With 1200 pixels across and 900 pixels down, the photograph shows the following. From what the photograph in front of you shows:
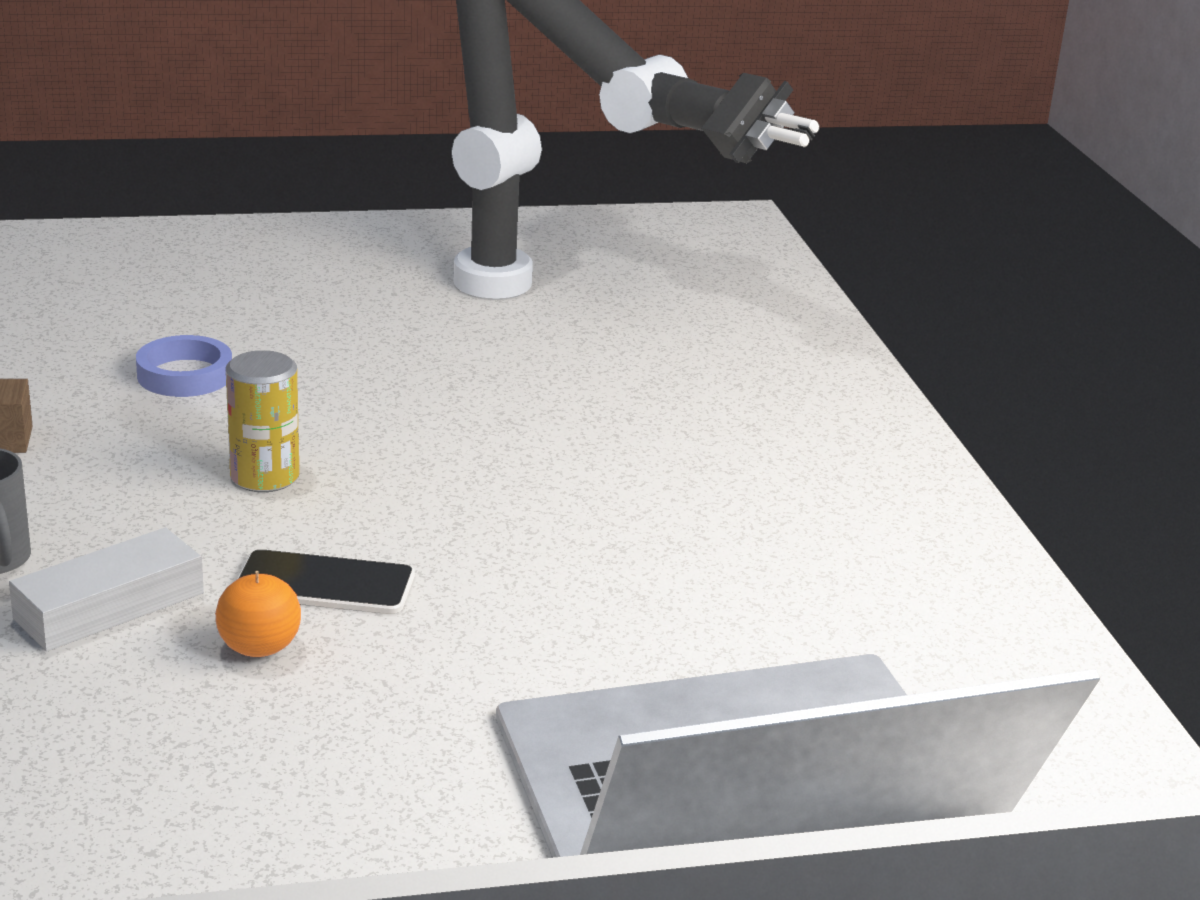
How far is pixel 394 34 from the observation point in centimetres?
521.7

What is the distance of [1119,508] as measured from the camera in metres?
3.706

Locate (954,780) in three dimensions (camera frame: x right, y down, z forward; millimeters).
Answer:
(249, 232, 1337)

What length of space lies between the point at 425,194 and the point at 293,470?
3.227m

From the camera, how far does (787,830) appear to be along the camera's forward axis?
1.333 meters

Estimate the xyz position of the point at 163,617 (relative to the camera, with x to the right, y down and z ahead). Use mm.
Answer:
(-371, 142, 1618)

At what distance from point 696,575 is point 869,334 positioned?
1.915 ft

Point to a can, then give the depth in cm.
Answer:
(263, 420), 176.9 cm

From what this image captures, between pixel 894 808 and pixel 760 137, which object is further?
pixel 760 137

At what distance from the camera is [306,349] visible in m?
2.086

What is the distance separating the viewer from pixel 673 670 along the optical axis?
1591 mm

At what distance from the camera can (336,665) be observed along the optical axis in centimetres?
157.0

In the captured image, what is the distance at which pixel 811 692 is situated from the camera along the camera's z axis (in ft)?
5.098

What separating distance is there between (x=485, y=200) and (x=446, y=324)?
0.500 ft

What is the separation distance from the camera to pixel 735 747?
121.4 cm

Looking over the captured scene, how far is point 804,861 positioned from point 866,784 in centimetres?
15.9

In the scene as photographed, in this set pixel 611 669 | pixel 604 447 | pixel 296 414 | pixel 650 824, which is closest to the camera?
pixel 650 824

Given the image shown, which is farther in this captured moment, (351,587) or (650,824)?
(351,587)
